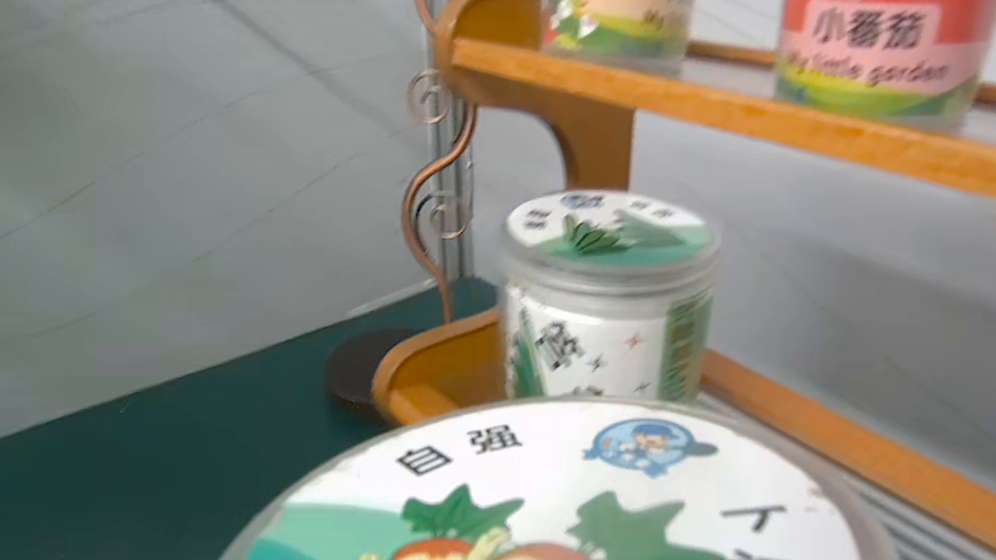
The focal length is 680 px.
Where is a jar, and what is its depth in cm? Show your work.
Location: (610, 259)
Endpoints: (505, 292), (711, 298)
Span in pixels = √((711 − 505)² + (298 − 292)²) = 206 px
Physical span ≈ 7.4 cm
Depth = focal length × physical span ÷ span in pixels = 680 × 7.4 ÷ 206 = 24.4 cm
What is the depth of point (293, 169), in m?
0.650
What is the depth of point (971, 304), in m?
0.463
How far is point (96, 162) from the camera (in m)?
0.543
